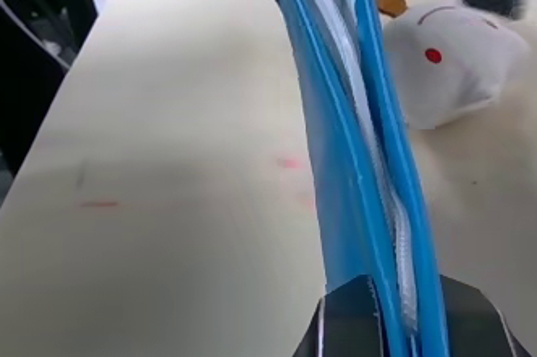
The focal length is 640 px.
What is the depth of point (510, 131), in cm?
28.1
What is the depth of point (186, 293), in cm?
22.6
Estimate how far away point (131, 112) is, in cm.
34.1
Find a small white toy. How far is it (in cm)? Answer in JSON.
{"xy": [456, 54], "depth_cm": 25.0}
